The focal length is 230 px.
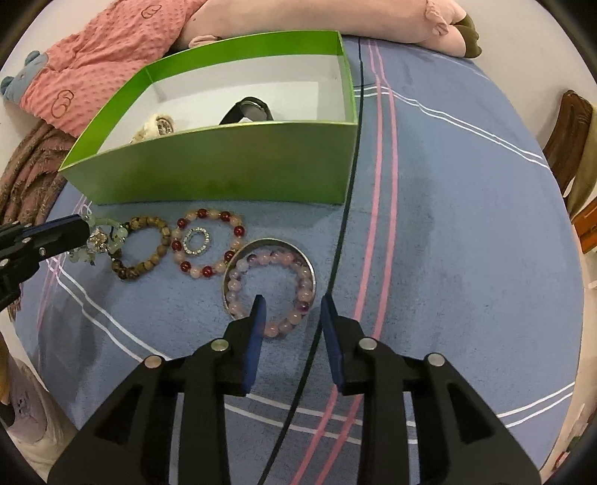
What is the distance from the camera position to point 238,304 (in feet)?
0.453

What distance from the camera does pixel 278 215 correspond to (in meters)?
0.163

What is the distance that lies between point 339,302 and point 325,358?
3.6cm

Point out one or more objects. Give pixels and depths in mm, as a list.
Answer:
- bed [466,224]: 146 mm

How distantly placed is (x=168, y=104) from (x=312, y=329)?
0.348 m

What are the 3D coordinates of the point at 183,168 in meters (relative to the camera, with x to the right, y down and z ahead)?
(-0.075, -0.051, 0.136)

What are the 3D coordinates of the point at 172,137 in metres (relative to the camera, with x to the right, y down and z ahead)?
(-0.070, -0.061, 0.108)

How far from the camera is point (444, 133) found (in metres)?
0.188

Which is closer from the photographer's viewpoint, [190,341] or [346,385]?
[346,385]

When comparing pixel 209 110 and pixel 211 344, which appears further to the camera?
pixel 209 110

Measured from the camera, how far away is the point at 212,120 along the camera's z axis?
0.722 feet

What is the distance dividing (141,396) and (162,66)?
1.190 ft

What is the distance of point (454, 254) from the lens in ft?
0.455

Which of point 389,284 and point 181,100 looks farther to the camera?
point 181,100

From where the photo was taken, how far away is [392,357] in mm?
67

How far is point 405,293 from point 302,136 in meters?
0.112

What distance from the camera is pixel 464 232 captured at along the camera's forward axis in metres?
0.144

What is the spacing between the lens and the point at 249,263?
0.486ft
